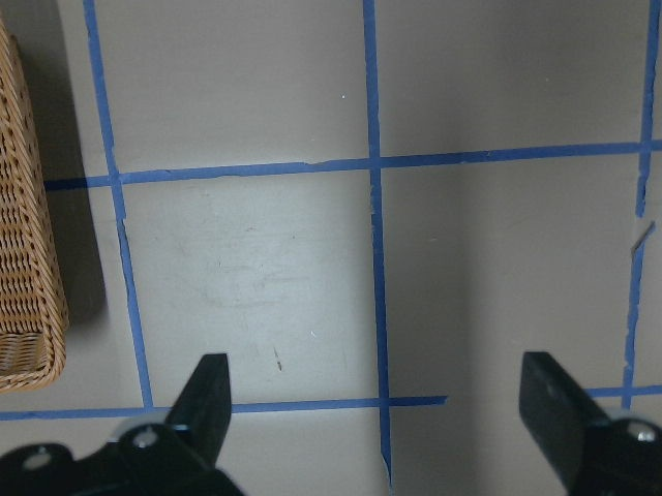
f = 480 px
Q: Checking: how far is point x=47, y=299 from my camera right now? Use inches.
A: ~15.9 inches
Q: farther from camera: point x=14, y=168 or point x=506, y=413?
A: point x=506, y=413
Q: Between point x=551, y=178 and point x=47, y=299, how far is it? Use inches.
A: ~17.7 inches
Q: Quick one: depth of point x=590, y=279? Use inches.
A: ~17.9 inches
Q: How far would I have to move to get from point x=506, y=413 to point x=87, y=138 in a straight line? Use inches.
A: ~18.9 inches
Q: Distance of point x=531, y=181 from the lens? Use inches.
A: ~17.2 inches
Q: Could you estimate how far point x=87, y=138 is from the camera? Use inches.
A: ~17.3 inches
